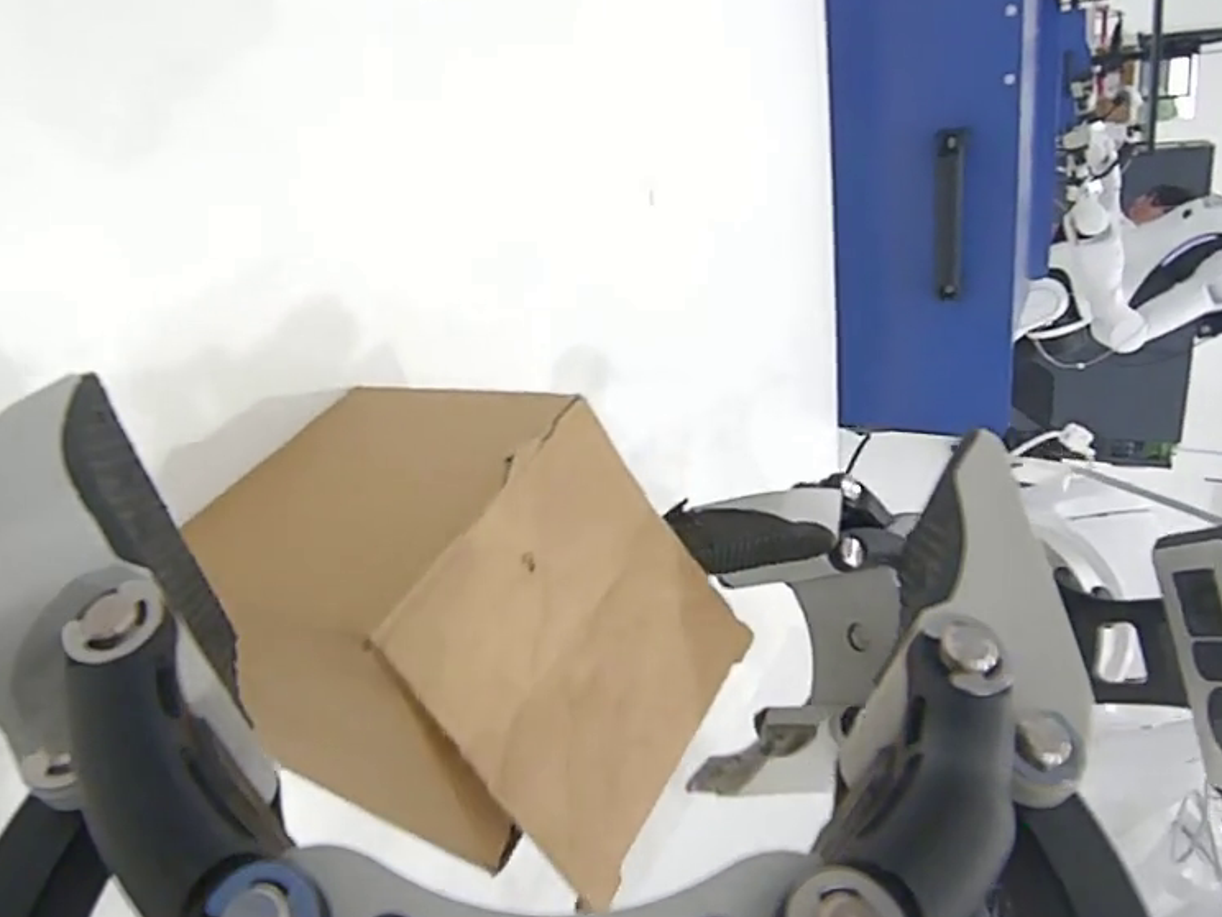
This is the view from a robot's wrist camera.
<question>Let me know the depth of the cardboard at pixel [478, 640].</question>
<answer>about 154 millimeters</answer>
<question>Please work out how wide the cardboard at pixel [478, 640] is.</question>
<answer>about 130 millimeters</answer>
